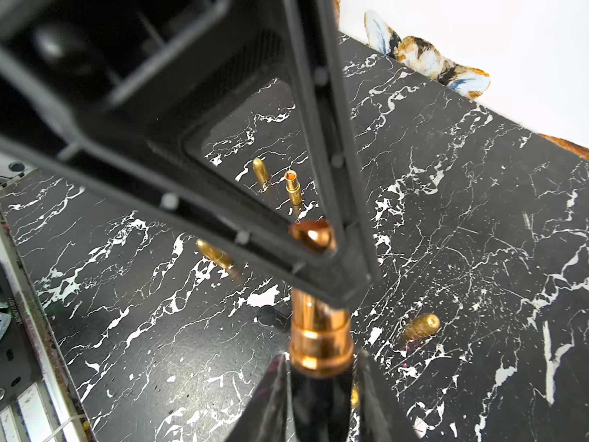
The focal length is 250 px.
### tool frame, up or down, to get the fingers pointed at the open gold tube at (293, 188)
down

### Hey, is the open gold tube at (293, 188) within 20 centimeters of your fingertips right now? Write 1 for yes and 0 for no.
0

